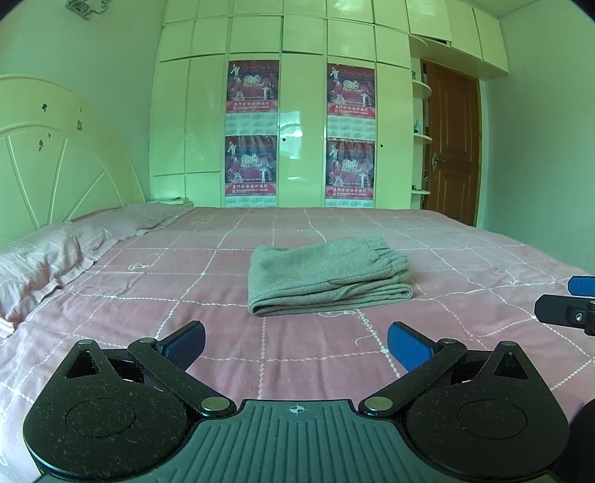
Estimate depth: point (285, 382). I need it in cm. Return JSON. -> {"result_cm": 27.3}
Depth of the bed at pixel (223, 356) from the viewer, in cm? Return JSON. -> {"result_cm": 30.7}
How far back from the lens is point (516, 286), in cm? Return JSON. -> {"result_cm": 48.1}
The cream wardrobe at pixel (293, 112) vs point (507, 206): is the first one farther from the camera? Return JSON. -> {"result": false}
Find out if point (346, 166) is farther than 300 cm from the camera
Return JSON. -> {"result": false}
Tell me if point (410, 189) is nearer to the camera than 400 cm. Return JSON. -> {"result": true}
